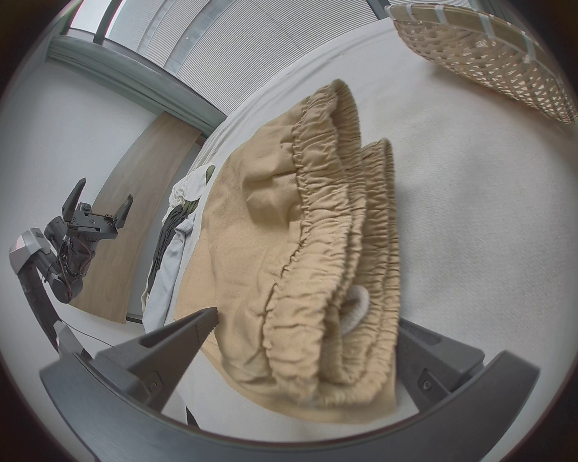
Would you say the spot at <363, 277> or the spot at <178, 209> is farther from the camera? spot at <178, 209>
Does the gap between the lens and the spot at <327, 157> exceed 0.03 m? yes
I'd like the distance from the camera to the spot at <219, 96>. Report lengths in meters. 0.921
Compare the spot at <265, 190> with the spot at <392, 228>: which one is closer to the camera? spot at <392, 228>
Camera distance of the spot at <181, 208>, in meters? 0.468
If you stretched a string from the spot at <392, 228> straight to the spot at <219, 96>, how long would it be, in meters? 1.482
